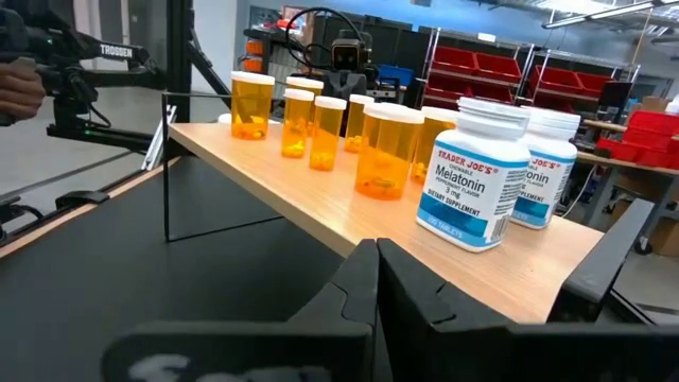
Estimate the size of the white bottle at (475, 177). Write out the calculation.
True size ≈ 8.1 cm
Opposite edges: (458, 245), (495, 103)
Size in the image = √((495 − 458)² + (245 − 103)²) = 147 px
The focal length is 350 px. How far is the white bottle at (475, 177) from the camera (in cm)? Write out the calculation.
Depth = focal length × true size ÷ size in the image = 350 × 8.1 ÷ 147 = 19.3 cm
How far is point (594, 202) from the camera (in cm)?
291.3
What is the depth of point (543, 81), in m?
3.66
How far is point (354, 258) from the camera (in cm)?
8.8
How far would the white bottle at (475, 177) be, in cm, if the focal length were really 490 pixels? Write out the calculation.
Depth = focal length × true size ÷ size in the image = 490 × 8.1 ÷ 147 = 27.0 cm
